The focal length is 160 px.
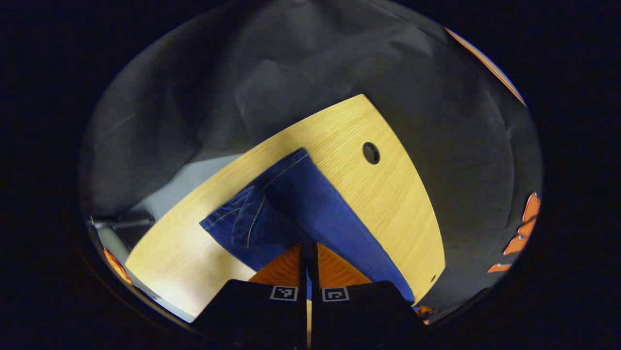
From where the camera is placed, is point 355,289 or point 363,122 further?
point 363,122

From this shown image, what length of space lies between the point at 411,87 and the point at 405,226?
40.9cm

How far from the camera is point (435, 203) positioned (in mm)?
418

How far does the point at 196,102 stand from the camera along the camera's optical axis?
1.118 ft

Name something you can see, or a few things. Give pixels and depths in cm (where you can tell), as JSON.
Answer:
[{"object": "jeans", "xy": [296, 209]}, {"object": "bench", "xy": [388, 195], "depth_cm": 35.6}]

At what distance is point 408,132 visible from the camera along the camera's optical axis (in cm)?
34.5

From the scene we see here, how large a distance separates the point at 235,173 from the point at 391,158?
36.9 centimetres

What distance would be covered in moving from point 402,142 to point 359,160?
0.619 ft

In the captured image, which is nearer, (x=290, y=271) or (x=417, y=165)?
(x=290, y=271)

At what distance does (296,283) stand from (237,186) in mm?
183

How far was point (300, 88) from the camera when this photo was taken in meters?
0.410

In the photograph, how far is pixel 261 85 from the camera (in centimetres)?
40.2

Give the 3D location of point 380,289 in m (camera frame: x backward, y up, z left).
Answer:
(-0.061, -0.071, -0.039)

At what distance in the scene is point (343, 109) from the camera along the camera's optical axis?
338 mm

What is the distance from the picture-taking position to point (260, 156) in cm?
24.0

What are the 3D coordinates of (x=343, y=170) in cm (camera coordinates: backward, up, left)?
(-30.5, 2.1, -6.5)

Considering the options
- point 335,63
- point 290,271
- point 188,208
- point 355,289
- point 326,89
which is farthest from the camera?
point 326,89

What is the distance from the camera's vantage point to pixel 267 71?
1.145 ft
